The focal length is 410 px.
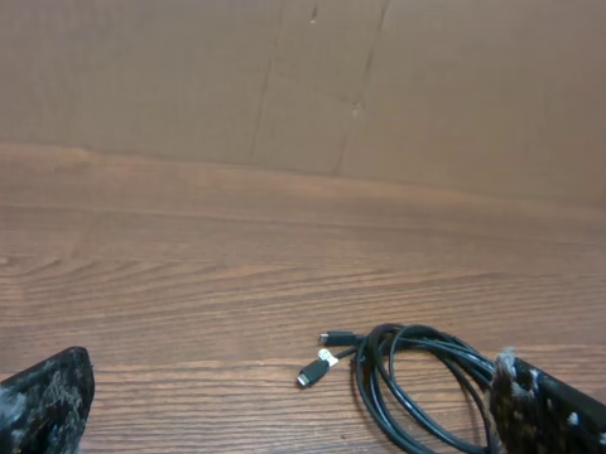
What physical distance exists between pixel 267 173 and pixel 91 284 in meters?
0.338

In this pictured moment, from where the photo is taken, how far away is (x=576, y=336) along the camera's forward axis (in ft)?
1.453

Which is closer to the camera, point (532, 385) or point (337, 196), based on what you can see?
point (532, 385)

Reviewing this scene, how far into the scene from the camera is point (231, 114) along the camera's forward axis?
58.8 cm

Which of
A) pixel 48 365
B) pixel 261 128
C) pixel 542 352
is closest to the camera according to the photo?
pixel 48 365

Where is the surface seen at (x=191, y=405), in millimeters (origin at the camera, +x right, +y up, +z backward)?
(-73, -117, -267)

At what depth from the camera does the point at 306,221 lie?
20.53 inches

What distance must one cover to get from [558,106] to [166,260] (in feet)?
2.386

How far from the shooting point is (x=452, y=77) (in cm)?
65.3

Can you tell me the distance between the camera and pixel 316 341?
1.129ft

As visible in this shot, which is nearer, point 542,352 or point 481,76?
point 542,352

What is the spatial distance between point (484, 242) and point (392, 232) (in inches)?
5.81

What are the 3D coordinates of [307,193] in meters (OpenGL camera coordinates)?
(0.006, 0.048, -0.595)

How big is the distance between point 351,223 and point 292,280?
164 millimetres

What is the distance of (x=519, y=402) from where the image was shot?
0.278 ft

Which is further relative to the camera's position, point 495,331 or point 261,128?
point 261,128

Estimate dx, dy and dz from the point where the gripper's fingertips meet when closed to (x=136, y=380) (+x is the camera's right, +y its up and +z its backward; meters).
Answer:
(-0.109, -0.069, -0.177)

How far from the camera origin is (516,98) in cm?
70.5

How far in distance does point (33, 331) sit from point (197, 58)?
1.291ft

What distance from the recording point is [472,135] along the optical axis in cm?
72.0

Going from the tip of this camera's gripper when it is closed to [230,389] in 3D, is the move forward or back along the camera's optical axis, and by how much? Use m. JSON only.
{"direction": "forward", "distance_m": 0.189}

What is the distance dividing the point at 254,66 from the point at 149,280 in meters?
0.345

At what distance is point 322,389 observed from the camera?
303mm

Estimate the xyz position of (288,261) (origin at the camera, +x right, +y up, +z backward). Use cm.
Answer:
(-1.6, -3.7, -43.4)

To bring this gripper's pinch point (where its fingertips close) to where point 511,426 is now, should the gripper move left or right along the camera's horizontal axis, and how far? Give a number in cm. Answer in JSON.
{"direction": "right", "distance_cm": 4.7}

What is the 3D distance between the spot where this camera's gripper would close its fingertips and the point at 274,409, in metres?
0.206

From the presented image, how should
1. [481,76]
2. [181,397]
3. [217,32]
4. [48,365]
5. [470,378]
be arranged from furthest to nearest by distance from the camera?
[481,76]
[217,32]
[470,378]
[181,397]
[48,365]
